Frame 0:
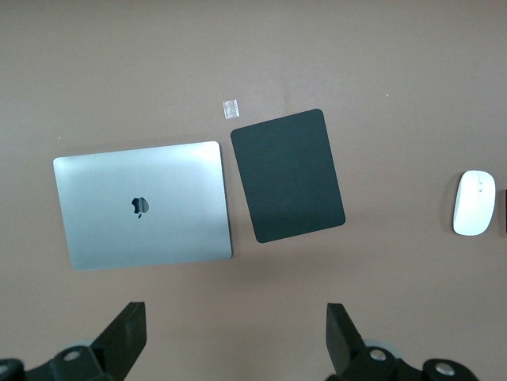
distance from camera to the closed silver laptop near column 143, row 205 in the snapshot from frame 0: 54.8 cm
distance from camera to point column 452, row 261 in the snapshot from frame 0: 54.9 cm
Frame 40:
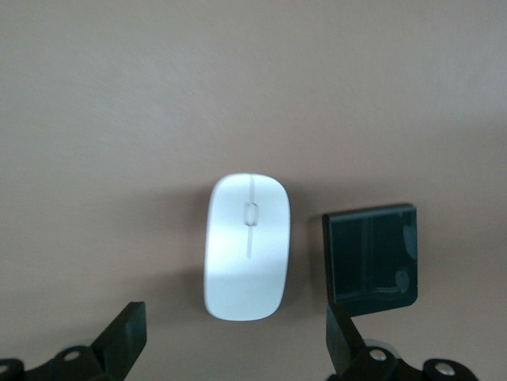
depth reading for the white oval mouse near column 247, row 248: 21.8 cm
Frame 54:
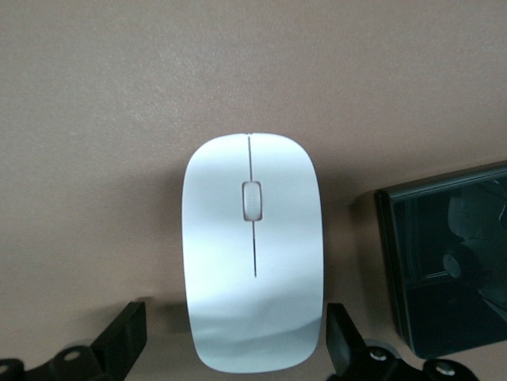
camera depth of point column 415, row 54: 14.0 cm
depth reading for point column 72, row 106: 13.4 cm
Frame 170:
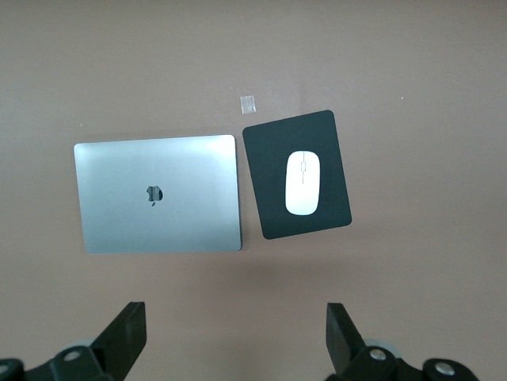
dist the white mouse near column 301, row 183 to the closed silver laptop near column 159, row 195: 25.9 cm
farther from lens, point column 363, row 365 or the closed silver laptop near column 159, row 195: the closed silver laptop near column 159, row 195
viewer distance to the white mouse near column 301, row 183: 54.8 cm
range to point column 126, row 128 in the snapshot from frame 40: 21.4 cm
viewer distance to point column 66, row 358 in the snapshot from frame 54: 10.3 cm
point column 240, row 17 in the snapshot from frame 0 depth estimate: 50.8 cm
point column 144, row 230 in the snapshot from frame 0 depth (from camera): 55.5 cm
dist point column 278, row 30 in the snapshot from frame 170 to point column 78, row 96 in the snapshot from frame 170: 38.5 cm
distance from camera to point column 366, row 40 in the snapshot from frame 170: 51.4 cm
